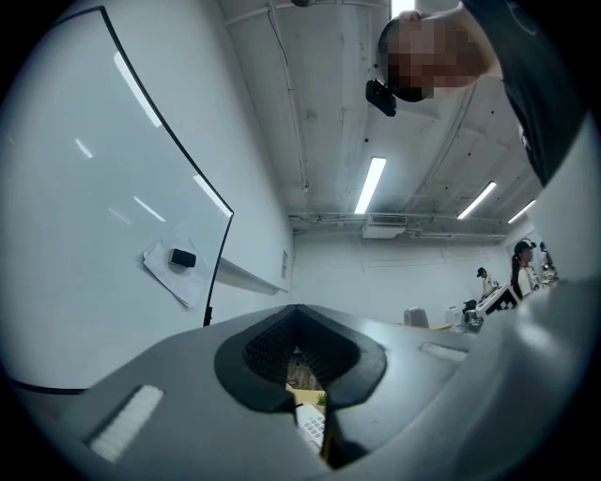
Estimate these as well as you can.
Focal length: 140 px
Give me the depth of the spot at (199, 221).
1.9 feet
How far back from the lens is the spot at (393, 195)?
9.2 feet
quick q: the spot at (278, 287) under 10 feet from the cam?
yes
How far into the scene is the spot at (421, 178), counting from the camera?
7.6 feet
